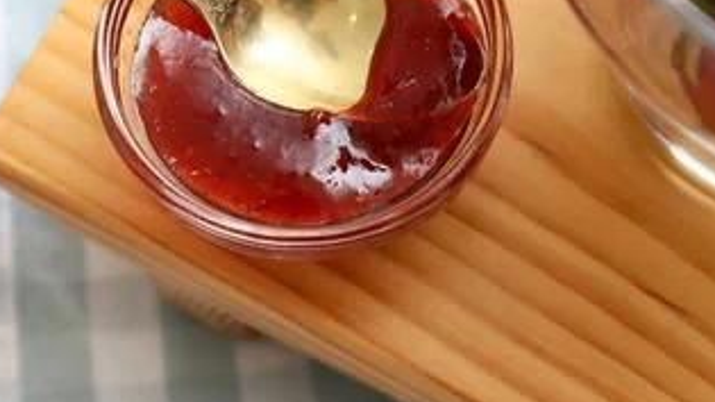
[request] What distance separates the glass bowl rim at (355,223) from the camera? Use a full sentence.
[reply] The depth of the glass bowl rim at (355,223) is 14.6 in.
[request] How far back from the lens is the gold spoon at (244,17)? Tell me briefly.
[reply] The depth at the gold spoon at (244,17) is 15.3 in.
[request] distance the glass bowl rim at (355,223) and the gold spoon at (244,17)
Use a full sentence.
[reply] The glass bowl rim at (355,223) and the gold spoon at (244,17) are 1.7 in apart.
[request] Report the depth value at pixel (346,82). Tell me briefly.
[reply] Pixel (346,82) lies at roughly 15.2 in from the camera.
